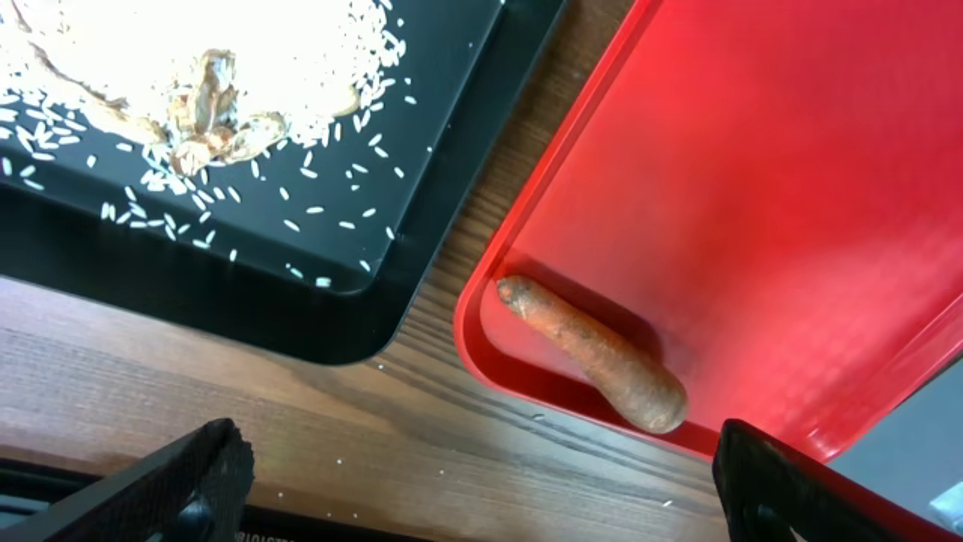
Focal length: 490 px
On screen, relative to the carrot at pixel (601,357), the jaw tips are lower.
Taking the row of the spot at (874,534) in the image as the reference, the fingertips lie above it.
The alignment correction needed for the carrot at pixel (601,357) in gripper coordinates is 5.8 cm to the right and 6.9 cm down.
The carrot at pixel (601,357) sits 15.3 cm from the gripper's fingertips.
